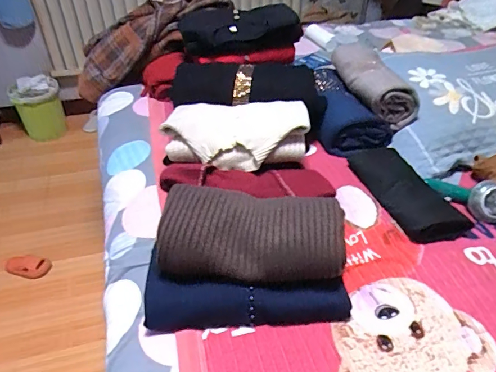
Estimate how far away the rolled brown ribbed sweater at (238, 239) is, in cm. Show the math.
Endpoints: (156, 231), (345, 242)
Physical size ≈ 26.7 cm
Size in the image = √((345 - 156)² + (242 - 231)²) = 189 px
Focal length ≈ 390 px
Depth = focal length · physical size / size in the image = 390 · 26.7 / 189 = 55.1 cm
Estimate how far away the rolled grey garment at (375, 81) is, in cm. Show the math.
Endpoints: (337, 46), (413, 121)
Physical size ≈ 24.4 cm
Size in the image = √((413 - 337)² + (121 - 46)²) = 107 px
Depth = focal length · physical size / size in the image = 390 · 24.4 / 107 = 88.9 cm
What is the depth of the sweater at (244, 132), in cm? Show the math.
Endpoints: (159, 130), (310, 126)
Physical size ≈ 27.7 cm
Size in the image = √((310 - 159)² + (130 - 126)²) = 151 px
Depth = focal length · physical size / size in the image = 390 · 27.7 / 151 = 71.5 cm
